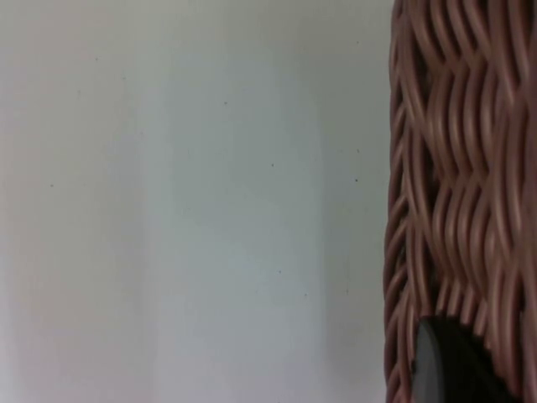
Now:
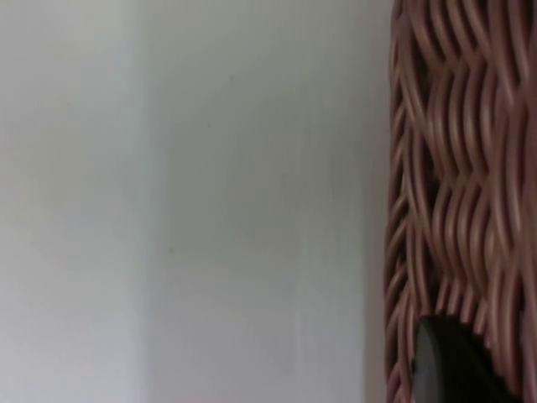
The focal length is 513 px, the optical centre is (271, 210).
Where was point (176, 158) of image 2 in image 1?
[52, 117]
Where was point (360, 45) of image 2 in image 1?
[195, 38]
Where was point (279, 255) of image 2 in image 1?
[140, 193]
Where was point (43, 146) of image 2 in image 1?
out of view
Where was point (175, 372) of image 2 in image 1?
[58, 279]
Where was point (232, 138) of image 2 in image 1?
[97, 104]
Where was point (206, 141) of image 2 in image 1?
[76, 105]
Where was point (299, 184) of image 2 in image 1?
[152, 139]
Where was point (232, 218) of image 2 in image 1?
[100, 164]
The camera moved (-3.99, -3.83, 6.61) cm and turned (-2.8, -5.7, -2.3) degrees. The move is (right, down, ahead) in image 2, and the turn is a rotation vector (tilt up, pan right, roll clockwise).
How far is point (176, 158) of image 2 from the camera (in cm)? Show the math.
Match in image 1: (52, 117)
Lens distortion: small
Without the rotation = (52, 117) rotated by (2.8, 5.7, 2.3) degrees = (112, 87)
Shift in y = 87 - 158 = -71 px
Pixels from centre = 87 - 210 = -123 px
Depth = (focal length * move down - pixels from centre * move ahead) / shift = (513 * (-3.83) - (-123) * 6.61) / (-71) = (-1964.79 - (-813.03)) / (-71) = -1151.76 / (-71) = 16.2 cm
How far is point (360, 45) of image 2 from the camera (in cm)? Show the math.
Match in image 1: (195, 38)
Lens distortion: small
Without the rotation = (195, 38) rotated by (2.8, 5.7, 2.3) degrees = (253, 9)
Shift in x = 253 - 360 = -107 px
Pixels from centre = 253 - 271 = -18 px
Depth = (focal length * move right - pixels from centre * move ahead) / shift = (513 * (-3.99) - (-18) * 6.61) / (-107) = (-2046.87 - (-118.98)) / (-107) = -1927.89 / (-107) = 18.0 cm
